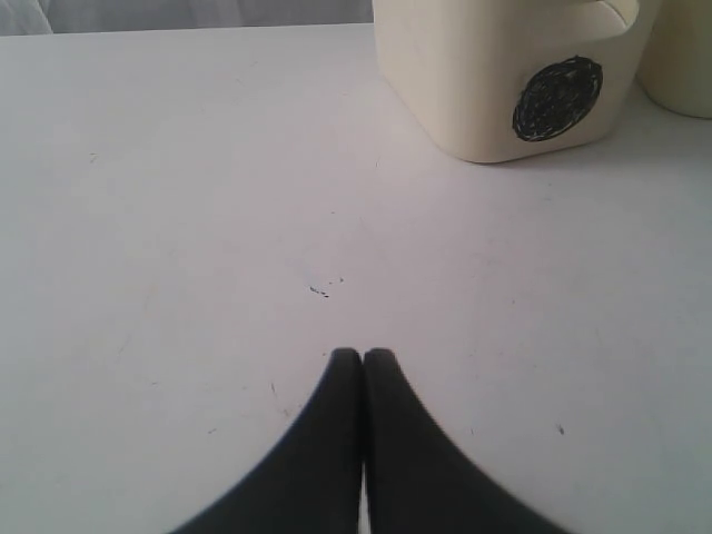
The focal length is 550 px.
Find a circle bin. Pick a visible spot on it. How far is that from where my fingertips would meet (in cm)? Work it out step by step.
Where the fingertips would meet: at (361, 388), depth: about 12.0 cm
Circle bin: at (512, 78), depth: about 36.7 cm
Forward = object depth - fingertip depth = 36.7 - 12.0 = 24.7 cm
Right of the fingertips: about 10.4 cm
Down from the fingertips: about -14.1 cm
Total distance = sqrt(forward^2 + right^2 + down^2) = sqrt(24.7^2 + 10.4^2 + (-14.1)^2) = 30.3 cm
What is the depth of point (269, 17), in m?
0.749
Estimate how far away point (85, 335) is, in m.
0.311
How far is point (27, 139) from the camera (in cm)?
49.9
